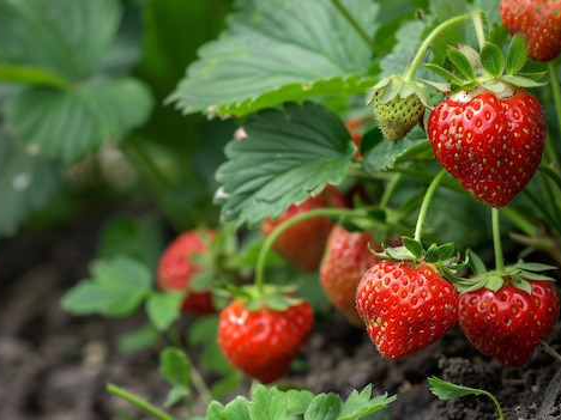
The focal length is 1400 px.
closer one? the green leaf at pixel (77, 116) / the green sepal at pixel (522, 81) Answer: green sepal
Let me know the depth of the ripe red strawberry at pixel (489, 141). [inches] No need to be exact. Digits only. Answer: 14
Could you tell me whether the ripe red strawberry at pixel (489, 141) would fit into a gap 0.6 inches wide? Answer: no
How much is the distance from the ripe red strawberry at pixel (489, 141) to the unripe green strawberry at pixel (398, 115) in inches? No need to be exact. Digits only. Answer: 1
